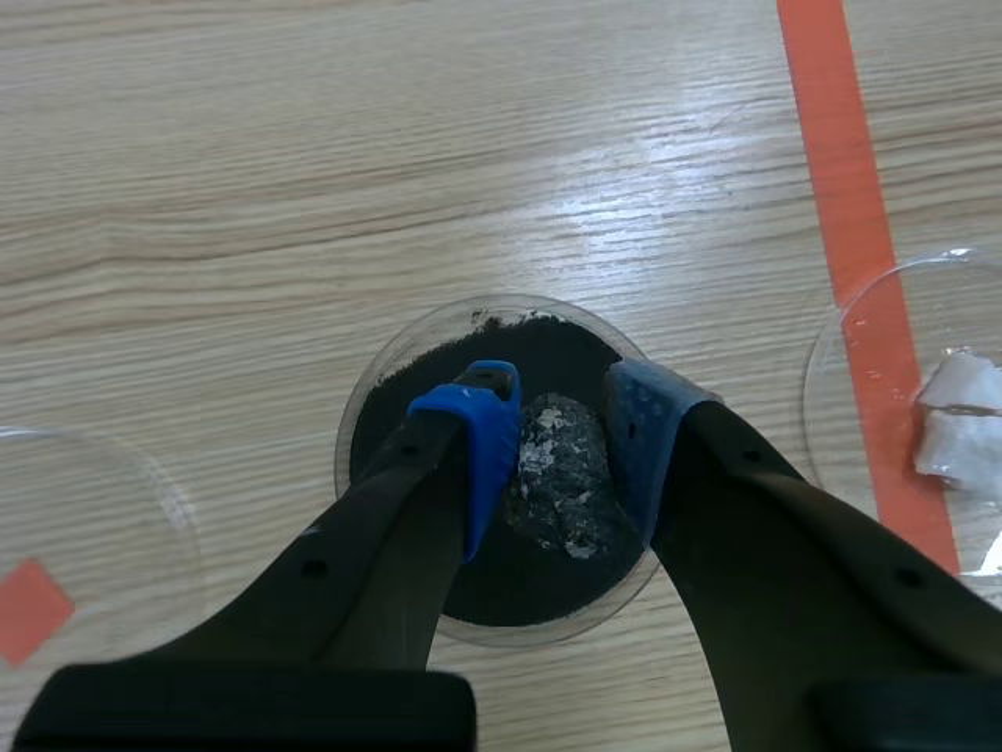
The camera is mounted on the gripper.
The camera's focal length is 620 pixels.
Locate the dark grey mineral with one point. column 562, row 478
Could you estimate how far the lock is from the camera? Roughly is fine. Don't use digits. lock not found
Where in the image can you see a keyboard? keyboard not visible
